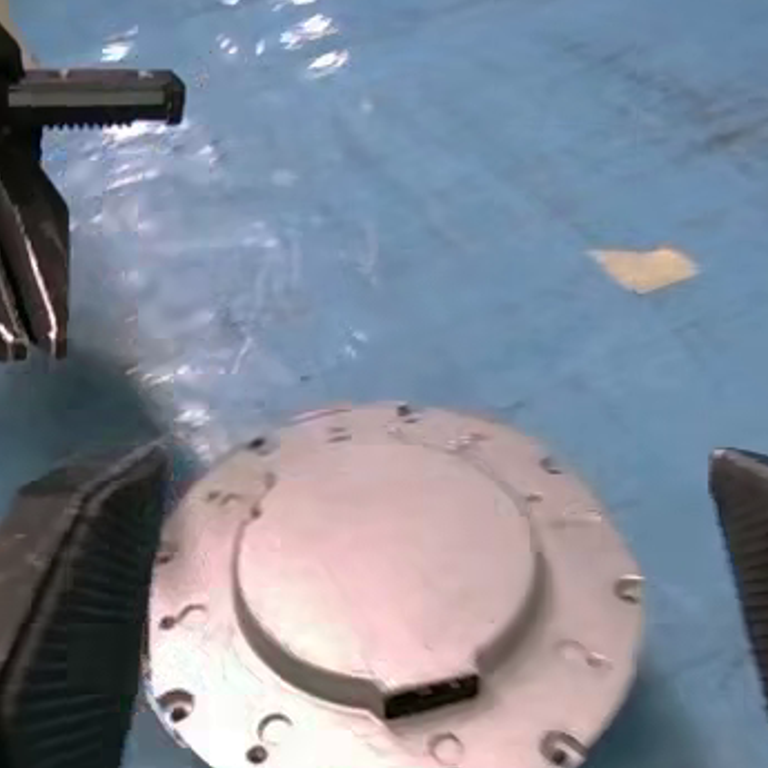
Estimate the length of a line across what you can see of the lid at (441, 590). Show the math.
Physical span ≈ 9.1 cm
Edge pixels: (165, 729), (603, 510)
Apparent span = √((603 − 165)² + (729 − 510)²) = 490 px
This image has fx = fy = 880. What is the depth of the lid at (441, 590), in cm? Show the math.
Distance = focal length × physical span / apparent span = 880 × 9.1 / 490 = 16.3 cm
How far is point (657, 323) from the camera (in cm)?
26.1
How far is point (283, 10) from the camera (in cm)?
48.0
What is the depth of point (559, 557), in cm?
16.4
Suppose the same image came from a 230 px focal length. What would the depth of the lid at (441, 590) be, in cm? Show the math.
Distance = focal length × physical span / apparent span = 230 × 9.1 / 490 = 4.3 cm
